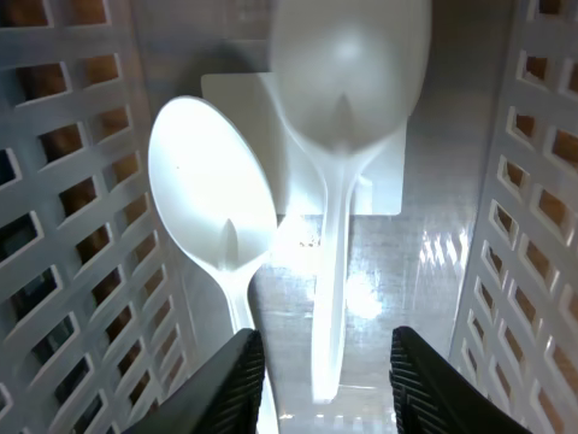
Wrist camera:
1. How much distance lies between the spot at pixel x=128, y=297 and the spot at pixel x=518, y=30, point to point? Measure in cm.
Looks like 13.3 centimeters.
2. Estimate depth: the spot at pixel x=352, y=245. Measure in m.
Estimated at 0.136 meters.
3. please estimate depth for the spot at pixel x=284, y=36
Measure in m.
It's 0.108 meters away.
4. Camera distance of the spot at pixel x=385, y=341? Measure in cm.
15.4 centimeters or so.
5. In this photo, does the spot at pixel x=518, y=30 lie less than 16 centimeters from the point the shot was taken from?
Yes.
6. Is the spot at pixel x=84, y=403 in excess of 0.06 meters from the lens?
Yes.
